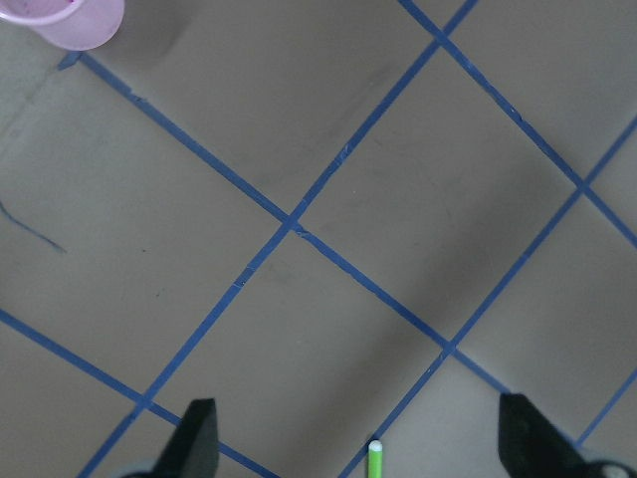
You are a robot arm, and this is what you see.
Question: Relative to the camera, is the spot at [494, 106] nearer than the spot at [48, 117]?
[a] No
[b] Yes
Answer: [a] No

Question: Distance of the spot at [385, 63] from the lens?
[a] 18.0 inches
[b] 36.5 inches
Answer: [a] 18.0 inches

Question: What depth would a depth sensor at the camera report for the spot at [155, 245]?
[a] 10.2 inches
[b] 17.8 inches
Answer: [b] 17.8 inches

